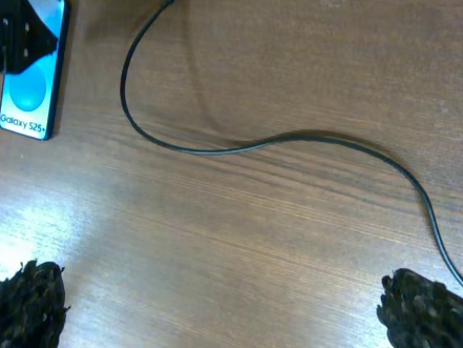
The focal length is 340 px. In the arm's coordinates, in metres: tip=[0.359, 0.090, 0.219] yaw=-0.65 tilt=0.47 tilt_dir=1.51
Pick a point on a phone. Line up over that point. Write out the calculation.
Phone: pixel (27, 110)
Where the gripper would land: (297, 185)
Error right in the image ≈ -0.304 m
Error up in the image ≈ 0.075 m
Image right, in the arm's axes = (cos(yaw), sin(yaw)) = (cos(-0.65), sin(-0.65)) = (0.796, -0.605)
Image up, in the arm's axes = (-sin(yaw), cos(yaw)) = (0.605, 0.796)
Move = error right · image right + error up · image up = -0.304 · (0.796, -0.605) + 0.075 · (0.605, 0.796) = (-0.197, 0.244) m
New position = tip + move = (0.359, 0.090) + (-0.197, 0.244) = (0.162, 0.334) m
Distance to move = √((-0.197)² + 0.244²) = 0.314 m
Lined up already (within 0.02 m)? 0.314 ≥ 0.02, so no
